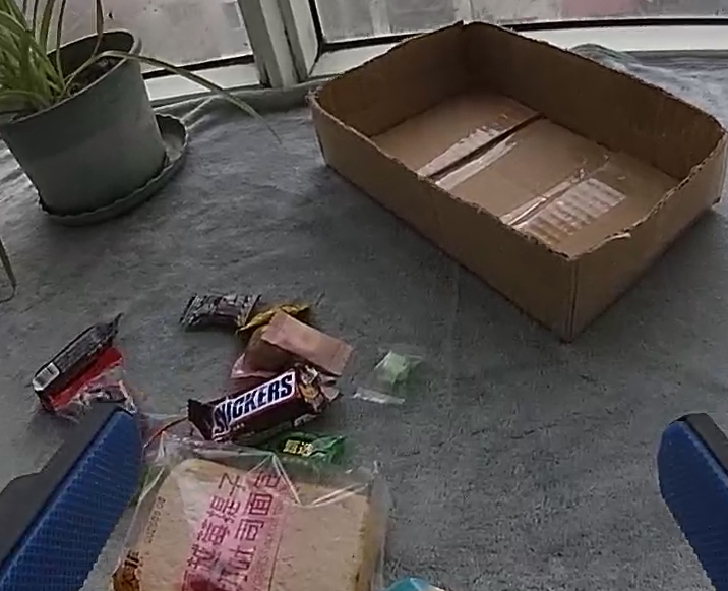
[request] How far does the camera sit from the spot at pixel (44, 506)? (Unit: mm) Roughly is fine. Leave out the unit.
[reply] 82
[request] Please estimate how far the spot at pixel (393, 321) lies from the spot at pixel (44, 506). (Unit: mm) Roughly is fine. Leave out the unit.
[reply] 287
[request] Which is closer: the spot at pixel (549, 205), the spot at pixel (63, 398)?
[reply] spot at pixel (63, 398)
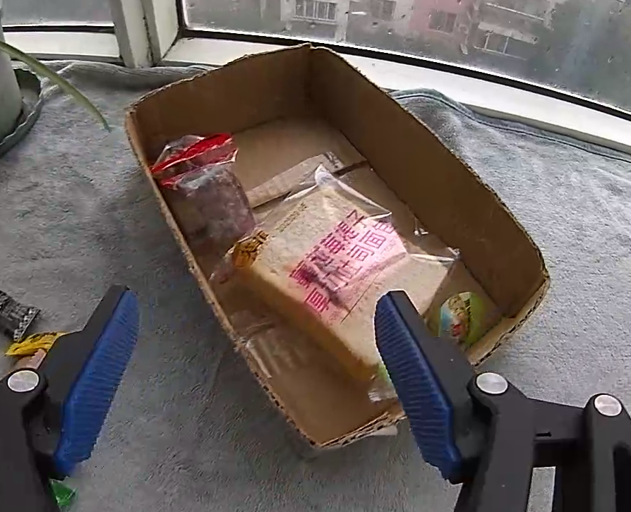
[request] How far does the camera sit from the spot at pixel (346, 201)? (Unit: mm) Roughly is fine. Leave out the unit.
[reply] 260
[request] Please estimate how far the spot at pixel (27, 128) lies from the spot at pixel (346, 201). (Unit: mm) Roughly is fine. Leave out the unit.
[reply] 296
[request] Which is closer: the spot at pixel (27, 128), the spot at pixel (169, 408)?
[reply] spot at pixel (169, 408)
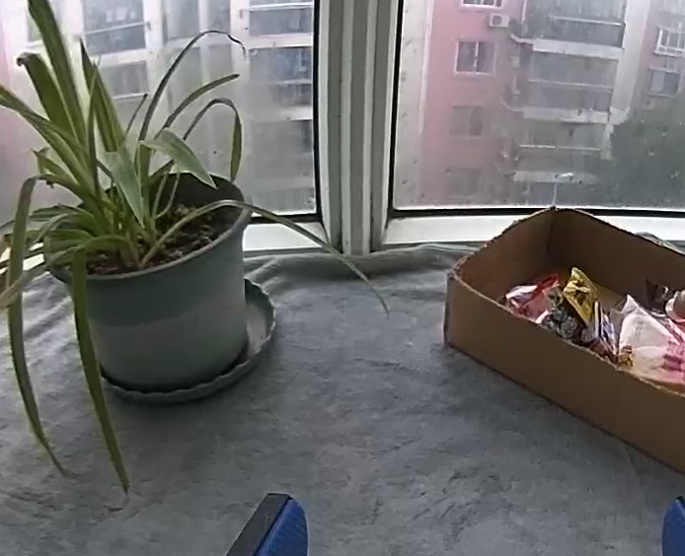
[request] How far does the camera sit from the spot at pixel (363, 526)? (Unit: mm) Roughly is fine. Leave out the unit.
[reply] 327
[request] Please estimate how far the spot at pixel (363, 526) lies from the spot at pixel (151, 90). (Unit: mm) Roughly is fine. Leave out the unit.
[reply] 410
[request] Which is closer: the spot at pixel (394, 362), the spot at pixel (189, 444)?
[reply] spot at pixel (189, 444)
